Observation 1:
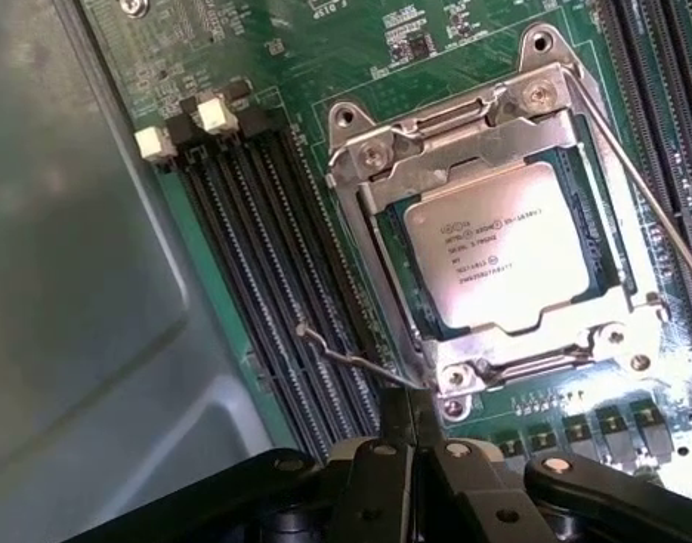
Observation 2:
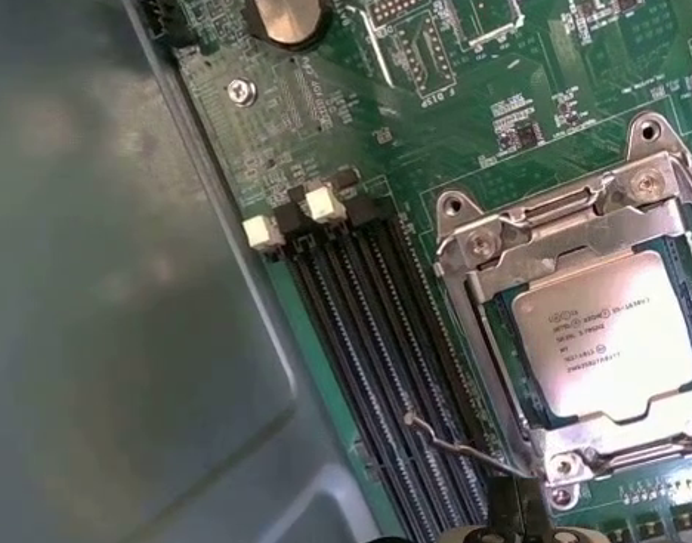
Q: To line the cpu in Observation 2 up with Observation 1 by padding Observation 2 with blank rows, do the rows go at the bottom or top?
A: Bottom
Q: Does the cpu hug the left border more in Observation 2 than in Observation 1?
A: No
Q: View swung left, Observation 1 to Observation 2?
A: Yes
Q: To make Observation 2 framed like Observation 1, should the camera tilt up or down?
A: Down
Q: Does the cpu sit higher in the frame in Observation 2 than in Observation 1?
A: No
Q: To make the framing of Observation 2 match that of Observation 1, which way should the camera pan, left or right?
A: Right
